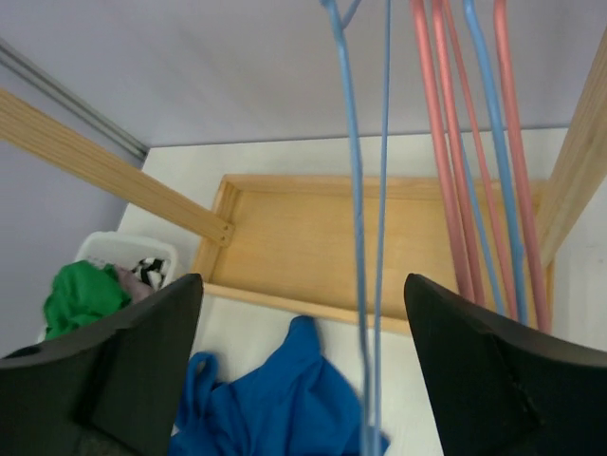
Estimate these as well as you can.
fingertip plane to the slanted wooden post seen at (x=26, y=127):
26.3cm.
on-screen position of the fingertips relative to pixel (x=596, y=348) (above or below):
Above.
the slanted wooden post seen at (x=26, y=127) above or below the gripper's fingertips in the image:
Above.
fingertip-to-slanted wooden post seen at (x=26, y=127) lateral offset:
Left by 30.2cm.
